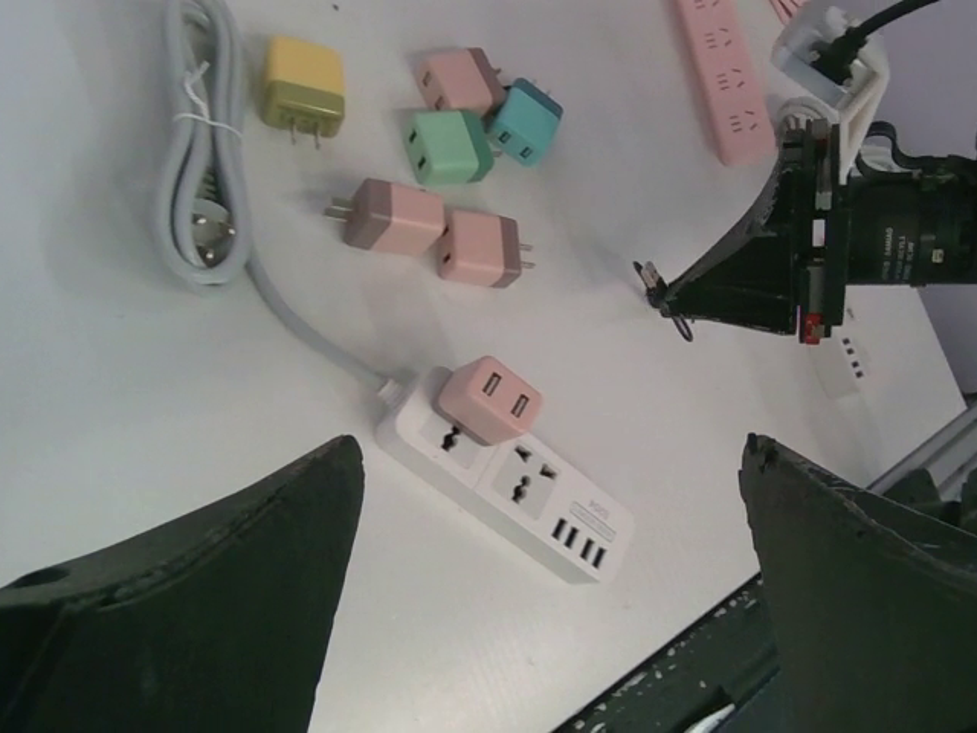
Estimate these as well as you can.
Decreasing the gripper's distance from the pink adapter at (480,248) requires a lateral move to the left.
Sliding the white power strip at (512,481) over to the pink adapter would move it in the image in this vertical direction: up.
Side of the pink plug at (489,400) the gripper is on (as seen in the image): right
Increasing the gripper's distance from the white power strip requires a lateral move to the right.
